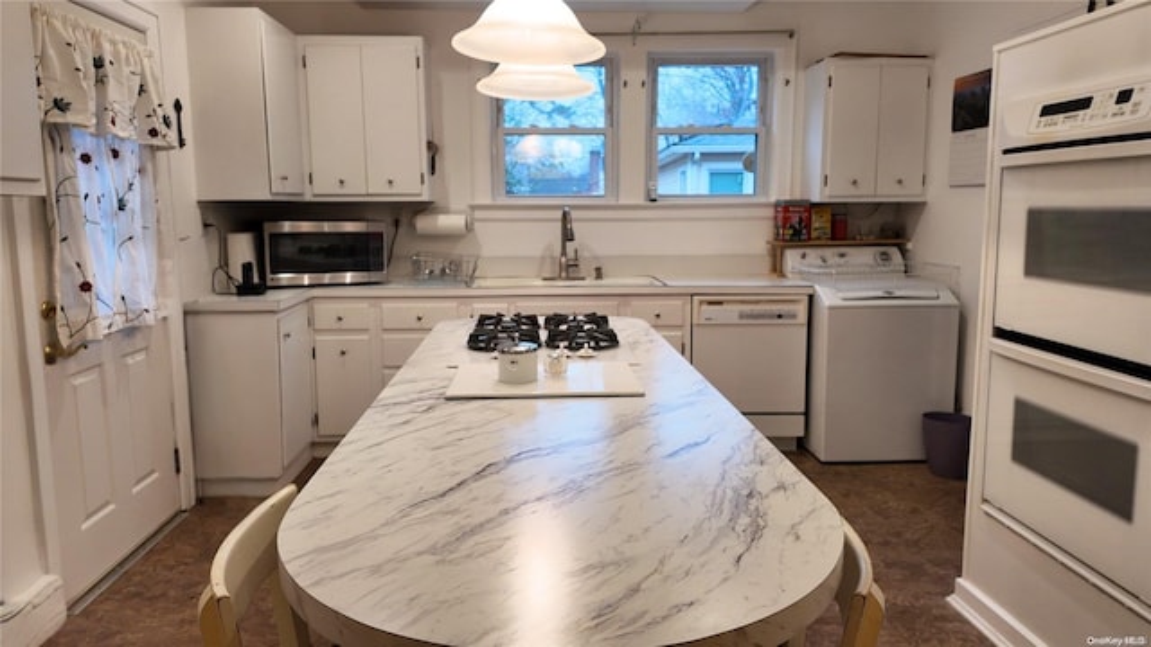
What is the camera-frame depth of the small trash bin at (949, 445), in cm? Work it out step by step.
Edges: (946, 411), (946, 478)
Real span across the line of sight: about 32.4 cm
Span in pixels = 478 - 411 = 67 px
Focal length: about 760 px
Depth = focal length * real span / span in pixels = 760 * 32.4 / 67 = 367.5 cm
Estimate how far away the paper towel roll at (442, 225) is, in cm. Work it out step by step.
Edges: (413, 223), (471, 223)
Real span across the line of sight: about 32.6 cm
Span in pixels = 471 - 413 = 58 px
Depth = focal length * real span / span in pixels = 760 * 32.6 / 58 = 427.2 cm
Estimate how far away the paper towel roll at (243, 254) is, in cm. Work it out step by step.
Edges: (236, 232), (240, 282)
Real span across the line of sight: about 24.7 cm
Span in pixels = sqrt((240 - 236)^2 + (282 - 232)^2) = 50 px
Depth = focal length * real span / span in pixels = 760 * 24.7 / 50 = 375.4 cm
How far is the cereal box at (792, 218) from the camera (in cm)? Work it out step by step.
Edges: (791, 200), (791, 241)
Real span across the line of sight: about 24.1 cm
Span in pixels = 241 - 200 = 41 px
Depth = focal length * real span / span in pixels = 760 * 24.1 / 41 = 446.7 cm
